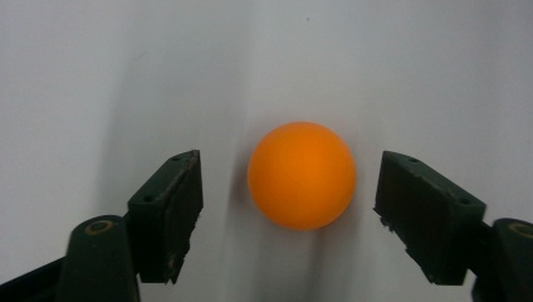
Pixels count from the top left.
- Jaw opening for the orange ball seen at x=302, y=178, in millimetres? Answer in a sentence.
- The estimated width of the orange ball seen at x=302, y=178 is 37 millimetres.
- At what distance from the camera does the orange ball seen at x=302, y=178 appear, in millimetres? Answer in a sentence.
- From the viewpoint of this photo, the orange ball seen at x=302, y=178 is 87 millimetres away.
